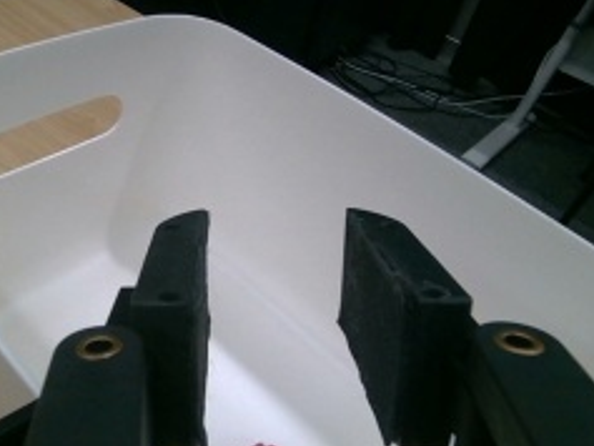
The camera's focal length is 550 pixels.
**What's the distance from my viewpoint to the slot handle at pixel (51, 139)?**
40.1 cm

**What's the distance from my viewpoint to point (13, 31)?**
49.1 cm

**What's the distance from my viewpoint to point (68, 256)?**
30.8 cm

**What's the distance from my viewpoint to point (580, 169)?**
192.6 cm

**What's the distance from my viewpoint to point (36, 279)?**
29.3 cm

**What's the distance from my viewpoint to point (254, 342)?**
31.5 cm

